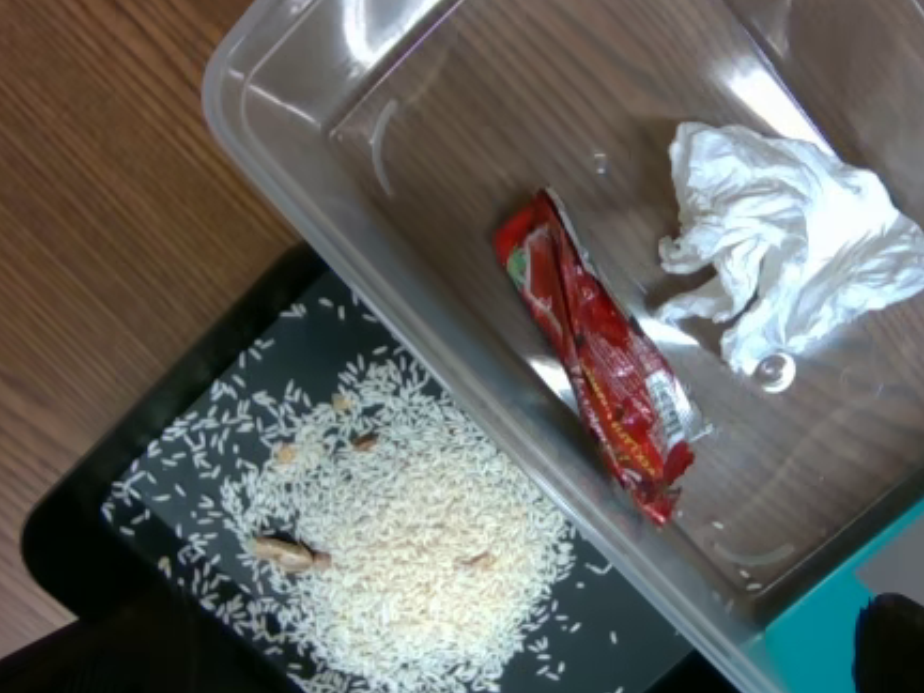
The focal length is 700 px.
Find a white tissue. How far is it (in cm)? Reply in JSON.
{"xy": [805, 236], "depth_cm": 24.6}
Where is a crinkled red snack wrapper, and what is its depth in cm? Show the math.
Position in the image: (638, 413)
Opposite edges: (511, 217), (677, 477)
Size in the image = √((677 - 511)² + (477 - 217)²) = 308 px
Real size ≈ 13.2 cm
Depth = focal length · real size / size in the image = 700 · 13.2 / 308 = 30.0 cm
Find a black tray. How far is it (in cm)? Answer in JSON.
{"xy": [90, 557], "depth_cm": 29.6}
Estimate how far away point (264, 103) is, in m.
0.210
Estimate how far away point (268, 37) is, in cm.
18.7
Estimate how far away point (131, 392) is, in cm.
30.2
